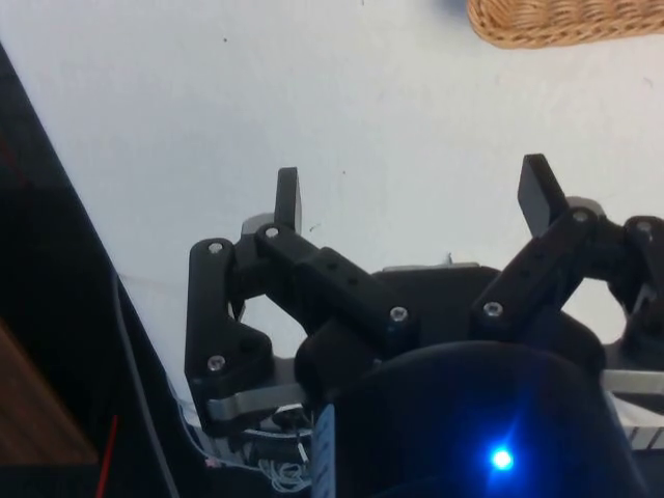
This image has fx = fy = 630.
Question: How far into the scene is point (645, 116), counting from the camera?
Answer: 56.9 cm

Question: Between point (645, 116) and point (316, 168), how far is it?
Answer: 30.0 cm

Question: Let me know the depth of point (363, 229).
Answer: 67.1 cm

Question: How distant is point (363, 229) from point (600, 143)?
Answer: 24.2 cm

